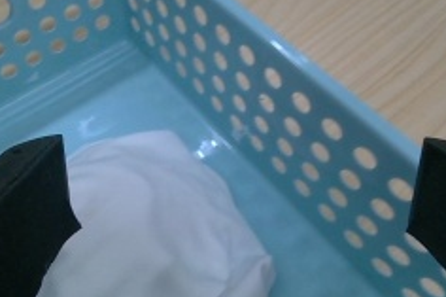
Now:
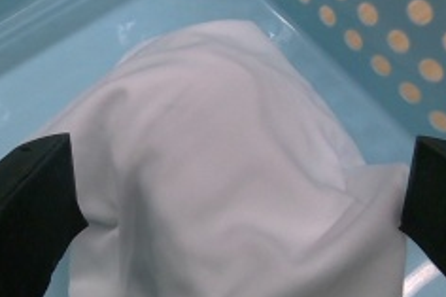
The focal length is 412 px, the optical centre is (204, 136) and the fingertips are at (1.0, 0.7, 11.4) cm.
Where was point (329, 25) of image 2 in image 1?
[238, 131]
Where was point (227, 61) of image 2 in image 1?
[131, 173]
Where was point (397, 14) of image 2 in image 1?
[279, 127]
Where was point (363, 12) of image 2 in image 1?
[258, 123]
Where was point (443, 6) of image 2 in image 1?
[304, 124]
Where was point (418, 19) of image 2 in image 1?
[292, 132]
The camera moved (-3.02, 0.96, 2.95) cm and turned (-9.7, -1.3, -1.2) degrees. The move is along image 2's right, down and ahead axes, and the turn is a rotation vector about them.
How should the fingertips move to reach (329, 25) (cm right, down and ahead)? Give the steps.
Same point in image 1: (238, 131)
Lens distortion: small
Corrected for the turn = (238, 131) rotated by (9.7, 1.3, 1.2) degrees = (249, 61)
Parallax in x = 249 - 329 = -80 px
Pixels from centre = 249 - 204 = 45 px
Depth = (focal length · move right - pixels from centre · move ahead) / parallax = (412 · (-3.02) - 45 · 2.95) / (-80) = (-1244.24 - 132.75) / (-80) = -1376.99 / (-80) = 17.2 cm
Right of the camera = (x - centre x) · depth / focal length = (329 - 204) · 17.2 / 412 = 5.2 cm
Down from the camera = (y - centre y) · depth / focal length = (25 - 136) · 17.2 / 412 = -4.6 cm
Offset = (right, down, depth) - fingertips = (5.2, -4.6, 17.2) - (1.0, 0.7, 11.4) = (4.2, -5.3, 5.8) cm
Between the fingers? no
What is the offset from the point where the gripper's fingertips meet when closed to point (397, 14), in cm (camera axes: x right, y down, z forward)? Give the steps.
Same point in image 1: (279, 127)
Lens distortion: small
Corrected for the turn = (279, 127) rotated by (9.7, 1.3, 1.2) degrees = (291, 58)
Parallax in x = 291 - 397 = -106 px
Pixels from centre = 291 - 204 = 87 px
Depth = (focal length · move right - pixels from centre · move ahead) / parallax = (412 · (-3.02) - 87 · 2.95) / (-106) = (-1244.24 - 256.65) / (-106) = -1500.89 / (-106) = 14.2 cm
Right of the camera = (x - centre x) · depth / focal length = (397 - 204) · 14.2 / 412 = 6.7 cm
Down from the camera = (y - centre y) · depth / focal length = (14 - 136) · 14.2 / 412 = -4.2 cm
Offset = (right, down, depth) - fingertips = (6.7, -4.2, 14.2) - (1.0, 0.7, 11.4) = (5.7, -4.9, 2.8) cm
Between the fingers? no
